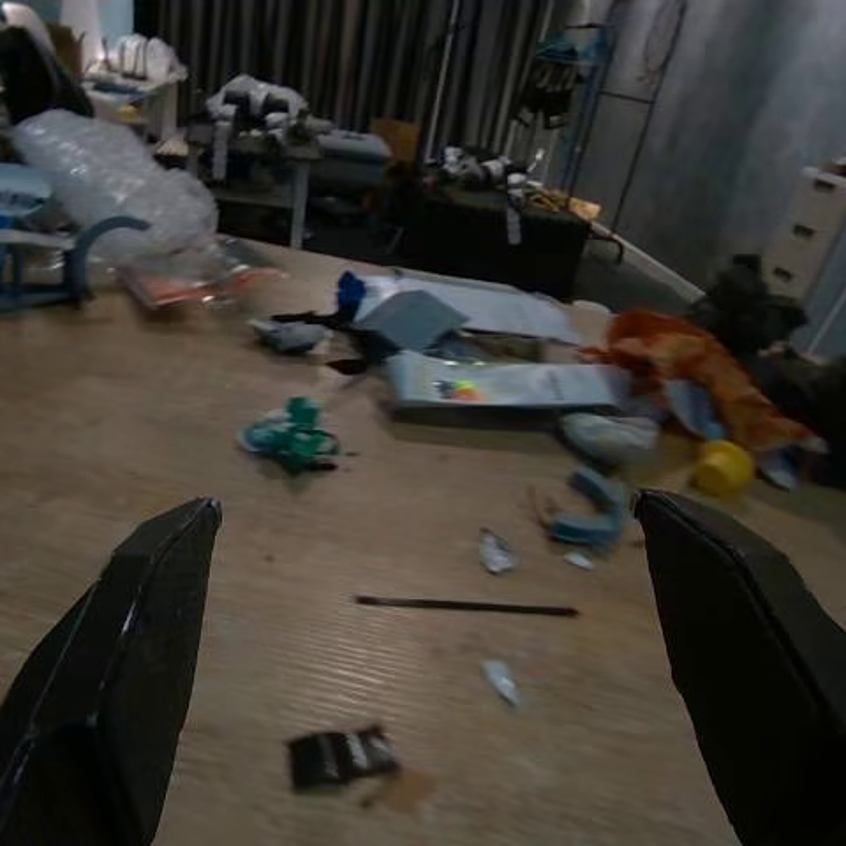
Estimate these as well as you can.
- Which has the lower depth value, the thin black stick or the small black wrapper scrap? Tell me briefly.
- The small black wrapper scrap is closer to the camera.
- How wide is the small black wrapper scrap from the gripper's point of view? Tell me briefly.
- About 17 mm across.
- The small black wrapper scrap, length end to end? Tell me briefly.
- Maybe 35 mm.
